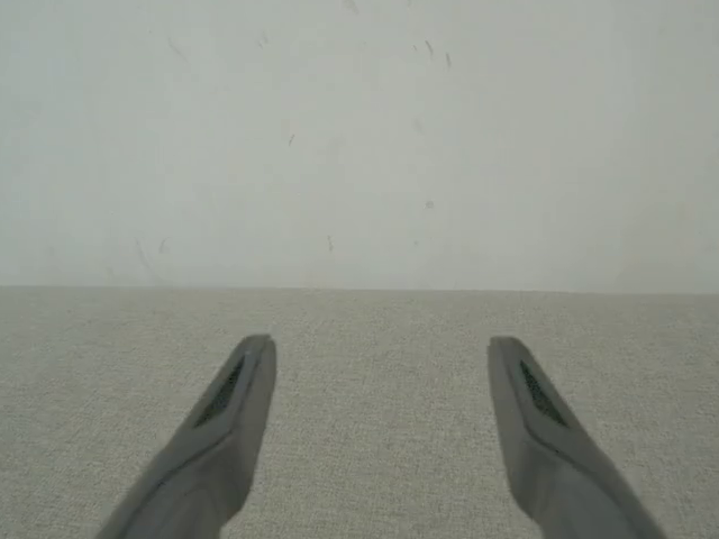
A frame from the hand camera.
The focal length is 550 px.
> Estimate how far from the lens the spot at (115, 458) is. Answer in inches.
12.4
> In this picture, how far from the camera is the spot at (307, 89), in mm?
594
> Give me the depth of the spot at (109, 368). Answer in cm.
40.5
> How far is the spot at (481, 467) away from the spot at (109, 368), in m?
0.273
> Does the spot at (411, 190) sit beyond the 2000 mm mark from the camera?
No
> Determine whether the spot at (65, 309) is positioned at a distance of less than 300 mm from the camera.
No
